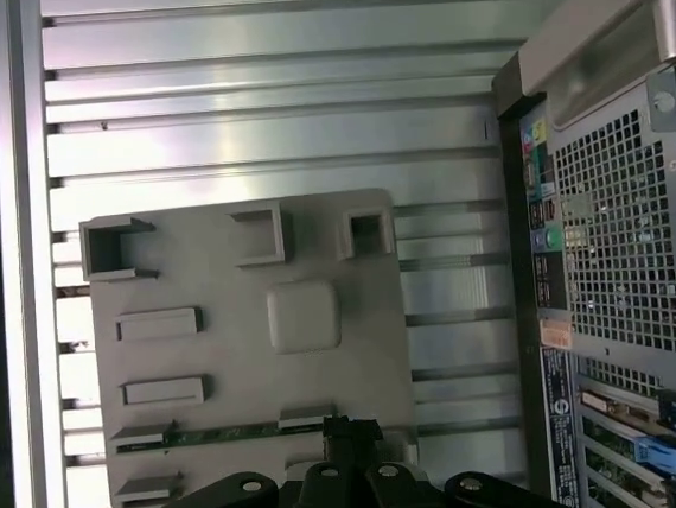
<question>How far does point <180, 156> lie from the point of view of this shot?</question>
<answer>Approx. 337 mm</answer>
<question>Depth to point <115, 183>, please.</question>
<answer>Approx. 333 mm</answer>
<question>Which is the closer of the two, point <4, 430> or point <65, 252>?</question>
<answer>Point <65, 252></answer>
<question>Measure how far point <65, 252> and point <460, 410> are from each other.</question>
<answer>Approx. 306 mm</answer>
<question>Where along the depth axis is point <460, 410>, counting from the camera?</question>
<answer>Approx. 340 mm</answer>
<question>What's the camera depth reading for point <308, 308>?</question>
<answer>Approx. 191 mm</answer>
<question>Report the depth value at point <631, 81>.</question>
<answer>Approx. 220 mm</answer>
